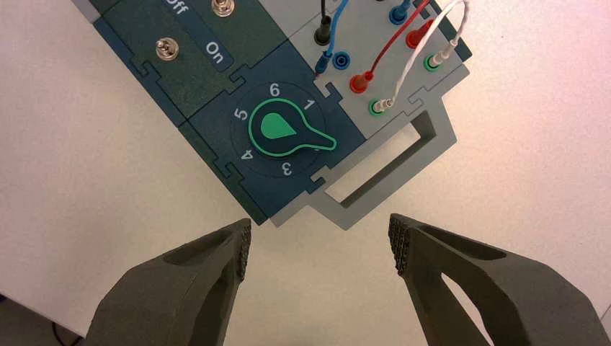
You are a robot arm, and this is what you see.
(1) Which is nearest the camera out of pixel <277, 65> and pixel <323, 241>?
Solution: pixel <277, 65>
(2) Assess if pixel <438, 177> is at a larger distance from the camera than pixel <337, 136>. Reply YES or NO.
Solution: YES
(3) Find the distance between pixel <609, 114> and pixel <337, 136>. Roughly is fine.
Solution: 13 in
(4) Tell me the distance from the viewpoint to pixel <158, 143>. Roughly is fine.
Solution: 13 in
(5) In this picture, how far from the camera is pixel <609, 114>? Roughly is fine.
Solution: 13 in
